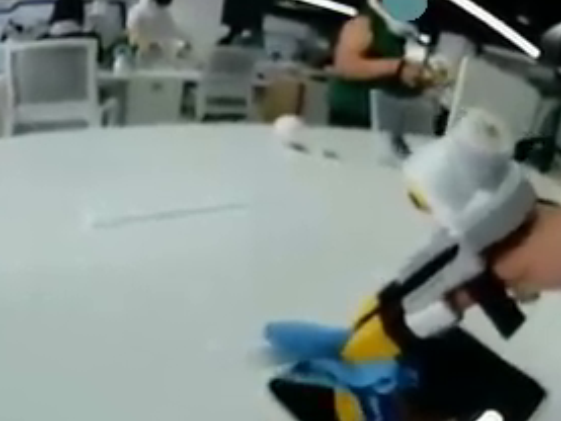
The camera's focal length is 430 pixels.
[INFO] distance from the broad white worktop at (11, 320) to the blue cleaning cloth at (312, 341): 26.6 cm
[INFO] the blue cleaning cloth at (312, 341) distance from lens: 32.2 cm
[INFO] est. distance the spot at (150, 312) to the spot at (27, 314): 11.8 cm
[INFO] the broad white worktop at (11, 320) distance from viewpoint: 32.1 cm
